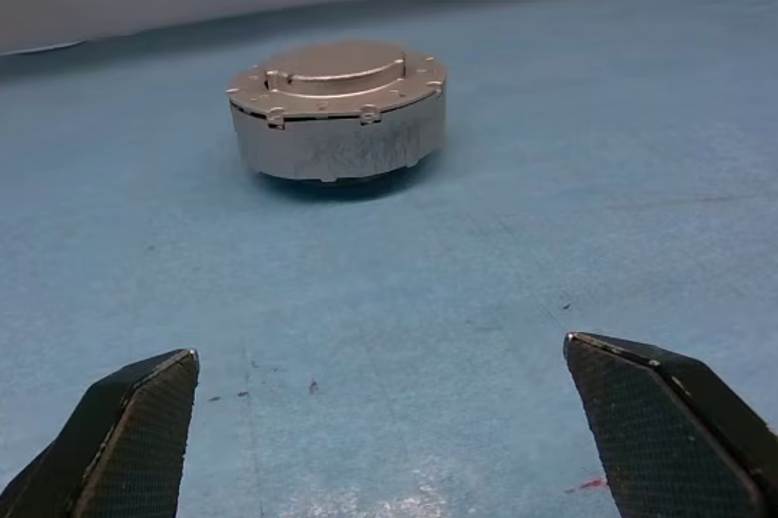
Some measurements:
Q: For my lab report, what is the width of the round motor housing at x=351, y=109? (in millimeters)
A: 99 millimeters.
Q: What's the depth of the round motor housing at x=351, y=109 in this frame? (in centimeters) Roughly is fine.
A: 24 centimeters.
